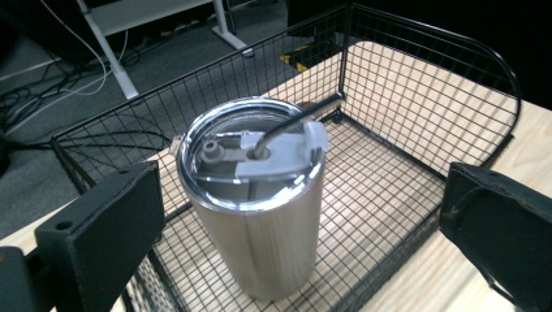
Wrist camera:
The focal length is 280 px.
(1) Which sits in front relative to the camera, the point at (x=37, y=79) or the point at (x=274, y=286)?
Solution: The point at (x=274, y=286).
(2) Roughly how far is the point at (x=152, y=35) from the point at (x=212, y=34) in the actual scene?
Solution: Approximately 44.4 cm.
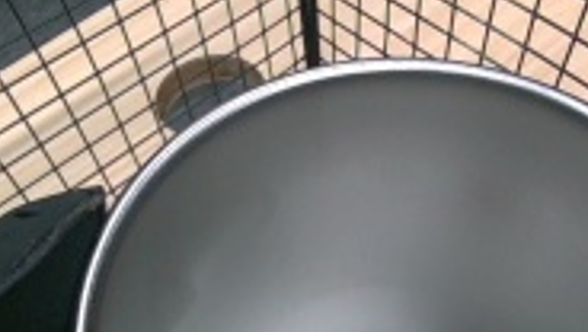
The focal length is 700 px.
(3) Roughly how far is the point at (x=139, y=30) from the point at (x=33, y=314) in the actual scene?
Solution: Approximately 29.1 cm.
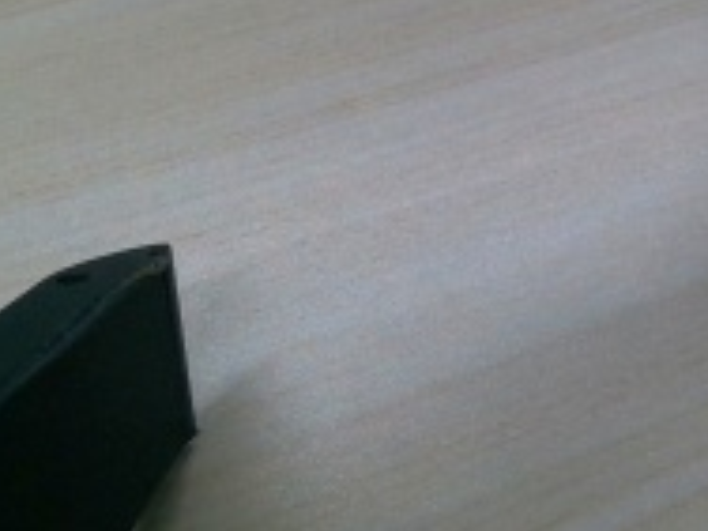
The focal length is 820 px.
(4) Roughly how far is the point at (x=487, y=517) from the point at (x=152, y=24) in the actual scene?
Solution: Approximately 9.8 cm.
